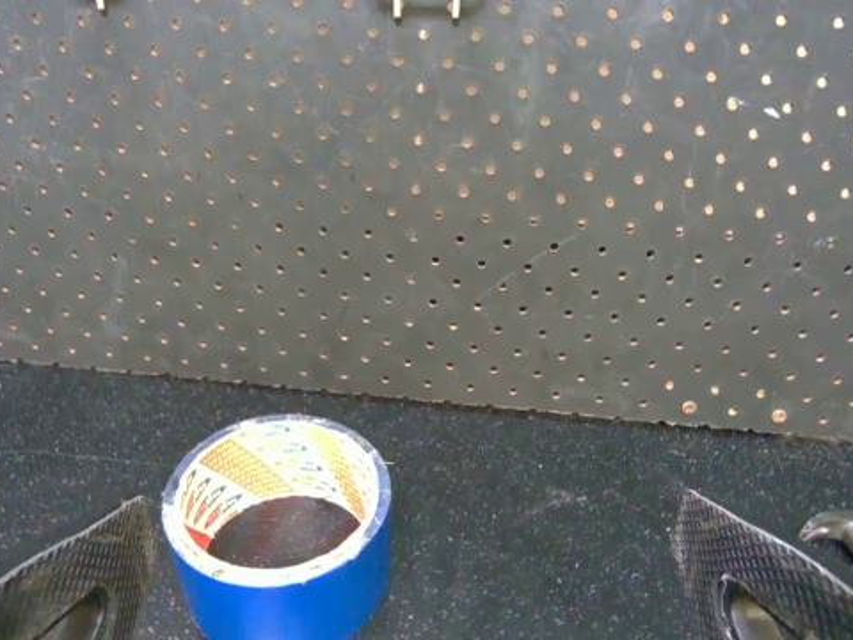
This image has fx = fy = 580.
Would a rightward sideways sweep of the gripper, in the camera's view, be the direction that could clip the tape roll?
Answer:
No.
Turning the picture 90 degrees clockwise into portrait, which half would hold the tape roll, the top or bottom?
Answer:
Top.
